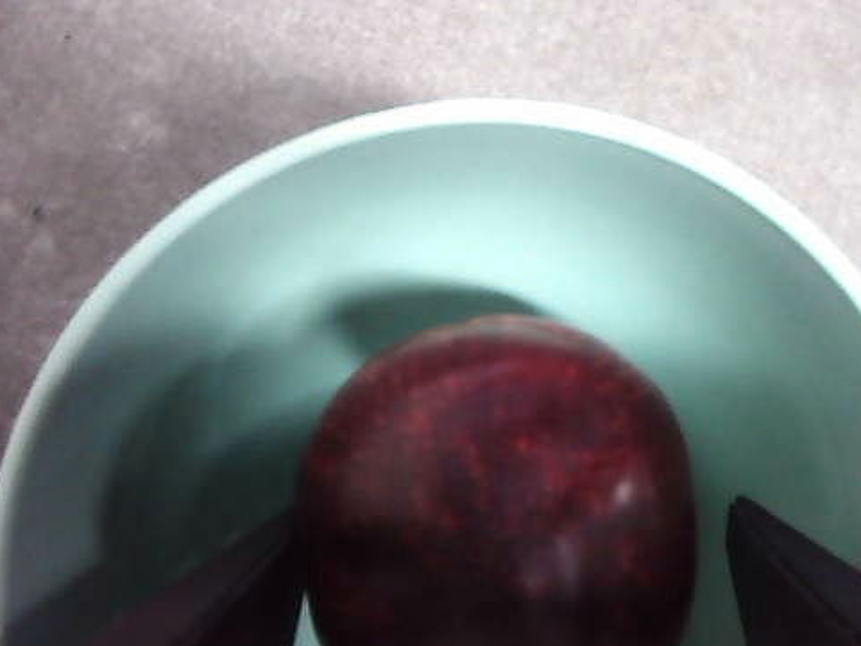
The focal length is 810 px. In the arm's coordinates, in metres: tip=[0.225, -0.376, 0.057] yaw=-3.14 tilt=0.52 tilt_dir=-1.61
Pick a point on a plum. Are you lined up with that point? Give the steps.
Plum: pixel (494, 530)
Going straight down, the gripper lands at: (528, 525)
Offset right in the image ~ -0.005 m
Offset up in the image ~ 0.002 m
Image right, in the arm's axes = (cos(yaw), sin(yaw)) = (cos(-3.14), sin(-3.14)) = (-1.000, -0.002)
Image up, in the arm's axes = (-sin(yaw), cos(yaw)) = (0.002, -1.000)
Move = offset right * image right + offset up * image up = -0.005 * (-1.000, -0.002) + 0.002 * (0.002, -1.000) = (0.005, -0.002) m
Goal = tip + move = (0.225, -0.376) + (0.005, -0.002) = (0.230, -0.378) m
Distance to move = sqrt(0.005**2 + (-0.002)**2) = 0.005 m
Lined up (within 0.02 m)? 0.005 < 0.02, so yes
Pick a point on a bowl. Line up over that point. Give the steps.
Bowl: pixel (471, 197)
Going straight down, the gripper lands at: (528, 525)
Offset right in the image ~ -0.009 m
Offset up in the image ~ 0.052 m
Image right, in the arm's axes = (cos(yaw), sin(yaw)) = (cos(-3.14), sin(-3.14)) = (-1.000, -0.002)
Image up, in the arm's axes = (-sin(yaw), cos(yaw)) = (0.002, -1.000)
Move = offset right * image right + offset up * image up = -0.009 * (-1.000, -0.002) + 0.052 * (0.002, -1.000) = (0.009, -0.052) m
Goal = tip + move = (0.225, -0.376) + (0.009, -0.052) = (0.234, -0.428) m
Distance to move = sqrt(0.009**2 + (-0.052)**2) = 0.053 m
Lined up already (within 0.02 m)? 0.053 >= 0.02, so no
